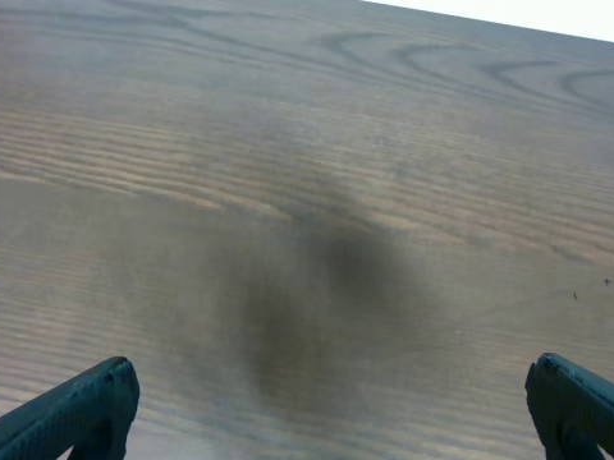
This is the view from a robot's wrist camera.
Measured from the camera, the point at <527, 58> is 0.51 meters away.
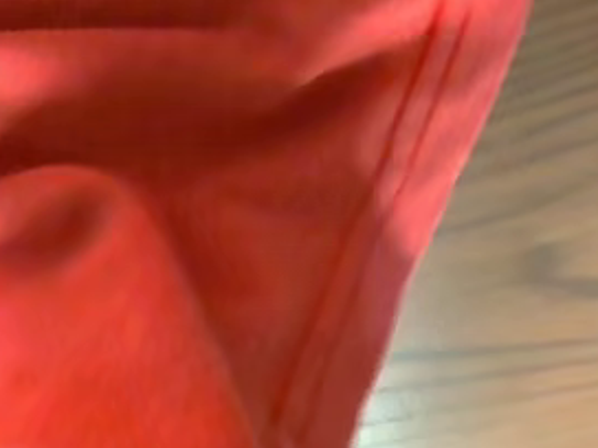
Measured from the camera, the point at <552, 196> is 0.22 meters away.
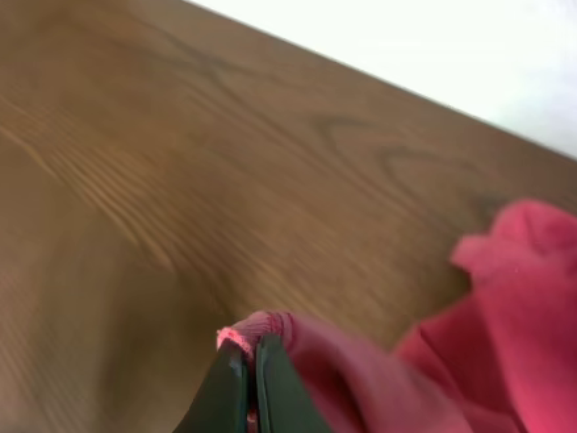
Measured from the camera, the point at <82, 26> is 0.68 meters away.
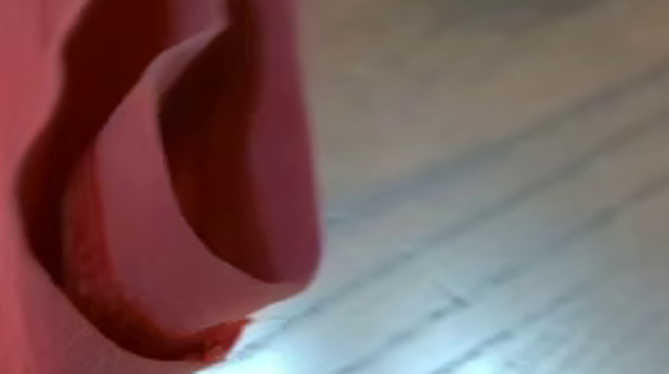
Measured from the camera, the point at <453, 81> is 0.21 meters away.
